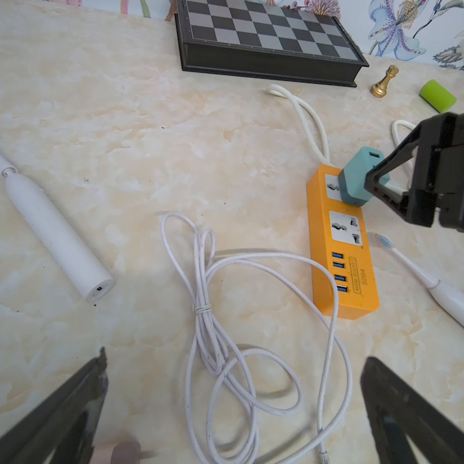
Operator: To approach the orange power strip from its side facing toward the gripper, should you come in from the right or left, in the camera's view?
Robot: left
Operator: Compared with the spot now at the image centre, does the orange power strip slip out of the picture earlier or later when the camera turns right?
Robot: later
